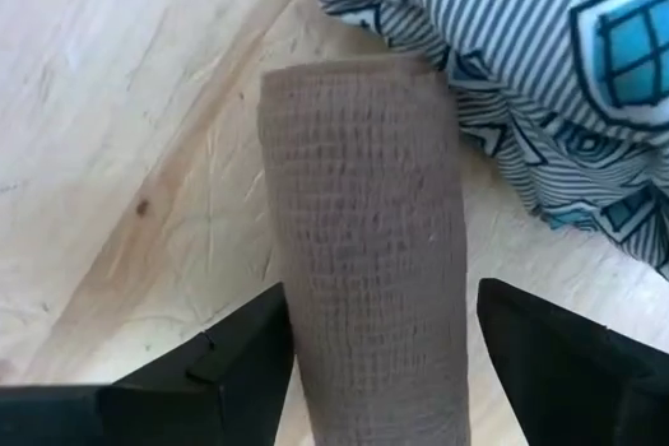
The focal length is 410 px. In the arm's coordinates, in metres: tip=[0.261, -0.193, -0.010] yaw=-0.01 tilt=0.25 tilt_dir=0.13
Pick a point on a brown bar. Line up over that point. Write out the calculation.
Brown bar: pixel (366, 230)
Spot straight below the gripper: (388, 292)
Offset right in the picture ≈ -0.011 m
Offset up in the picture ≈ 0.025 m
Picture right, in the arm's axes = (cos(yaw), sin(yaw)) = (cos(-0.01), sin(-0.01)) = (1.000, -0.010)
Picture up, in the arm's axes = (-sin(yaw), cos(yaw)) = (0.010, 1.000)
Move = offset right * picture right + offset up * picture up = -0.011 * (1.000, -0.010) + 0.025 * (0.010, 1.000) = (-0.011, 0.025) m
New position = tip + move = (0.261, -0.193) + (-0.011, 0.025) = (0.250, -0.168) m
Length of the move = sqrt((-0.011)^2 + 0.025^2) = 0.027 m
Lined up to begin with (within 0.02 m)? 0.027 >= 0.02, so no
